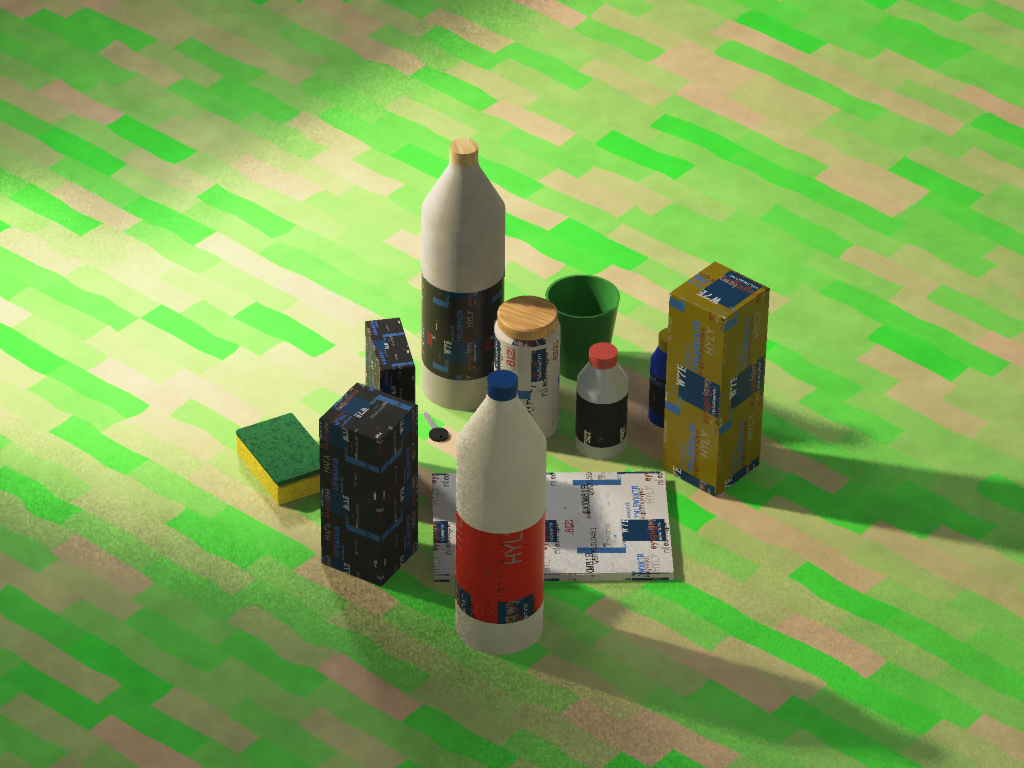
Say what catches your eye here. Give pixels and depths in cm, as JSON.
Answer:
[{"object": "cup", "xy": [582, 317], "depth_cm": 463.0}, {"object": "bottle", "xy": [461, 280], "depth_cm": 454.7}]

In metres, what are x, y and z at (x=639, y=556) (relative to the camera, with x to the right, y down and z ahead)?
(0.130, 0.176, 4.442)

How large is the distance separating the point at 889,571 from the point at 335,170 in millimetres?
929

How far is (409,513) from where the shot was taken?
14.485 ft

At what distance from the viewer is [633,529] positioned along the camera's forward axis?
4477mm

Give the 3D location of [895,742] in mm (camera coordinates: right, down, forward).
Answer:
(374, 349, 4234)

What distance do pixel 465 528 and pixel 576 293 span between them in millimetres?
519

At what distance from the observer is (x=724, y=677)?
4308 millimetres

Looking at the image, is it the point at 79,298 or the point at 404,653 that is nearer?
the point at 404,653

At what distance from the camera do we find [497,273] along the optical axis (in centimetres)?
456.6

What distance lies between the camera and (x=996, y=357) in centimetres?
473.8

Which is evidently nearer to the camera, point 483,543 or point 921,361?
point 483,543

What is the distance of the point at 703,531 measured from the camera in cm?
449.1

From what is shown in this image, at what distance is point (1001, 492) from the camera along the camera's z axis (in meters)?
4.549

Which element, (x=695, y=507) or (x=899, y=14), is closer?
(x=695, y=507)

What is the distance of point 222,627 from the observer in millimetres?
4359

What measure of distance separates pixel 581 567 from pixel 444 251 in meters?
0.369

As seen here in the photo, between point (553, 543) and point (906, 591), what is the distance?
14.33 inches
